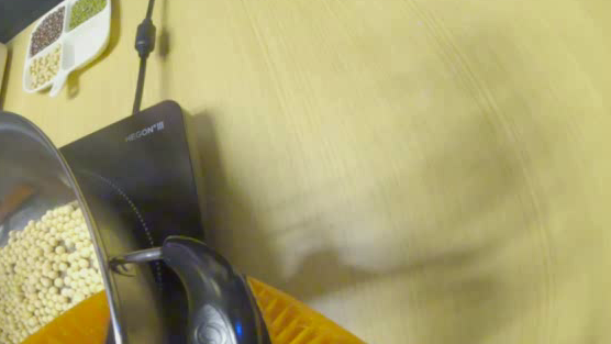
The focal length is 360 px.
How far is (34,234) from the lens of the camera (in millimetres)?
187

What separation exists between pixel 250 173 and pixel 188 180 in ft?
0.12

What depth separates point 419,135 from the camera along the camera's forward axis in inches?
7.08

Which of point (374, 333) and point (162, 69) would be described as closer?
point (374, 333)

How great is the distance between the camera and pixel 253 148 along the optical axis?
0.20 m

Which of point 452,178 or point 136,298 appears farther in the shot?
point 452,178

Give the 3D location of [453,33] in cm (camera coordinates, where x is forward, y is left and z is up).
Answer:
(18.8, -9.8, 8.8)

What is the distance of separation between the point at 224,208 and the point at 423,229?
107 mm

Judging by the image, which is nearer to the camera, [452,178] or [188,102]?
[452,178]

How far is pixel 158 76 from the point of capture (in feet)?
0.74

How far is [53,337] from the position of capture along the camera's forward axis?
0.255ft

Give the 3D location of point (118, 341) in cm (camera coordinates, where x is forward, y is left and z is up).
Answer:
(8.7, 5.2, -6.2)

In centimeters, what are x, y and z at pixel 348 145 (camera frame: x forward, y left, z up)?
(18.6, -2.3, 1.5)

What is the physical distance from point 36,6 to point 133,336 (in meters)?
0.53

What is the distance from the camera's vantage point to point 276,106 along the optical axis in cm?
20.0

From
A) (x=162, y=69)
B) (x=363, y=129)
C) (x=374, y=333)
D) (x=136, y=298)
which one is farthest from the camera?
(x=162, y=69)

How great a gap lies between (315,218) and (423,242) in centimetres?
5.8

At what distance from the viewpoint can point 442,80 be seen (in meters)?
0.18

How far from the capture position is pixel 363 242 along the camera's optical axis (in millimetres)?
172

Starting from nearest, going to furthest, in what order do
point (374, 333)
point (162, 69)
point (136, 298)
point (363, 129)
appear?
point (136, 298), point (374, 333), point (363, 129), point (162, 69)

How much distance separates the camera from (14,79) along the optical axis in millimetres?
293

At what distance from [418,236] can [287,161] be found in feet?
0.27

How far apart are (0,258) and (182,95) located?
0.673ft
